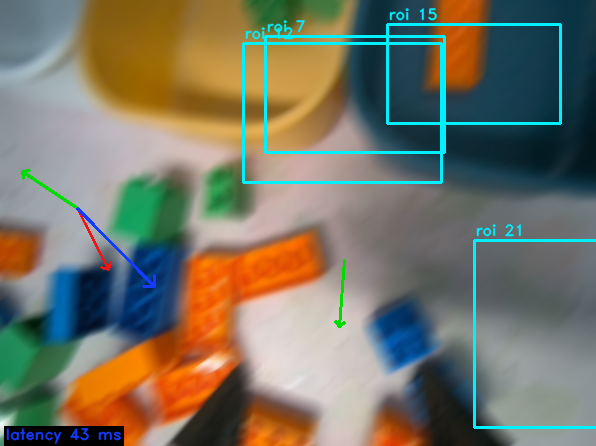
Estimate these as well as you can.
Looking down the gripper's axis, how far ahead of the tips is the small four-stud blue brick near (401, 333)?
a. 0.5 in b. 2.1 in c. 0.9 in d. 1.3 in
b
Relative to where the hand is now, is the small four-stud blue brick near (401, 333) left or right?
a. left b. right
b
